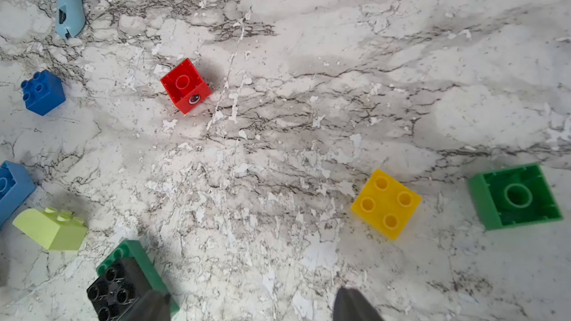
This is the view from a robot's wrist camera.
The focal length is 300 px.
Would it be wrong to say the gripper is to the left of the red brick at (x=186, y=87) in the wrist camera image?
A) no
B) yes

B) yes

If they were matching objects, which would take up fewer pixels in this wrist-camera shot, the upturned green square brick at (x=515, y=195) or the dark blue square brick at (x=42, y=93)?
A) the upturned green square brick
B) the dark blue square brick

B) the dark blue square brick

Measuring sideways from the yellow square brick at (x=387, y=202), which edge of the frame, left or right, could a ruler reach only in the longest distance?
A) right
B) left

B) left

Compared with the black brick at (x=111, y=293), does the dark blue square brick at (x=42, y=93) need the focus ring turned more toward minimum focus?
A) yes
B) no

B) no

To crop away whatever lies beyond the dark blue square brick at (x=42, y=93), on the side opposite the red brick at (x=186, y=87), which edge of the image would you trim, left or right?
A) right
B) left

B) left

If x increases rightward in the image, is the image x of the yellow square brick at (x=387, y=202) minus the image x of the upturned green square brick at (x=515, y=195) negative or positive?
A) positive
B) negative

B) negative

